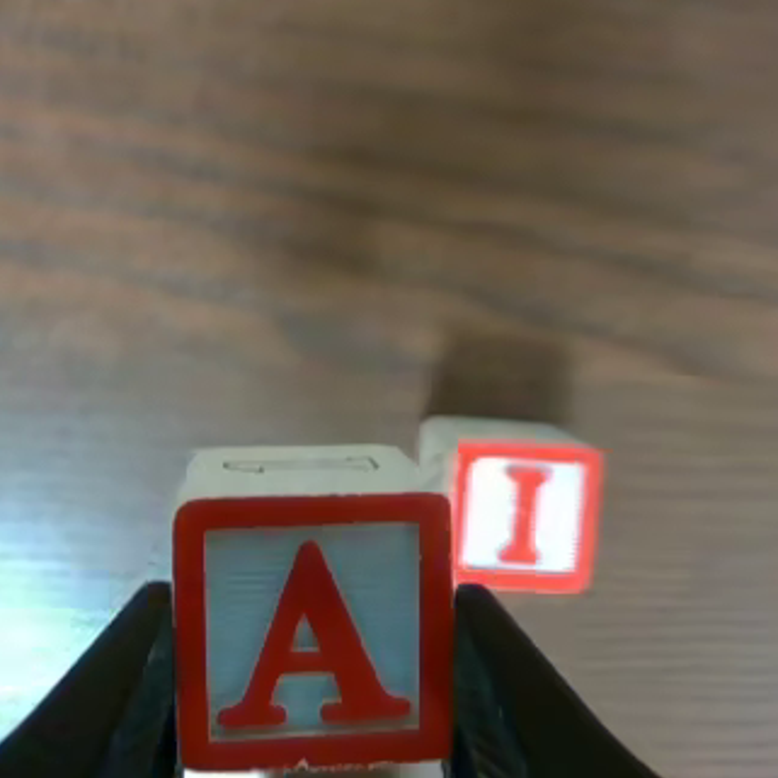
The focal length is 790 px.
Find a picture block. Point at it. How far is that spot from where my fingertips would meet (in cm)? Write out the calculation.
Where the fingertips would meet: pixel (301, 625), depth ≈ 9.5 cm
Picture block: pixel (311, 565), depth ≈ 8.0 cm
Ahead = object depth − fingertip depth = 8.0 − 9.5 = -1.5 cm
Right of the fingertips ≈ 0.1 cm
Down from the fingertips ≈ -1.2 cm
Total distance = √(ahead² + right² + down²) = √((-1.5)² + 0.1² + (-1.2)²) = 1.9 cm
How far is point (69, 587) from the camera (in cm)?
17.9
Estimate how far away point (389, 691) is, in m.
0.080
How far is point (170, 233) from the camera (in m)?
0.176
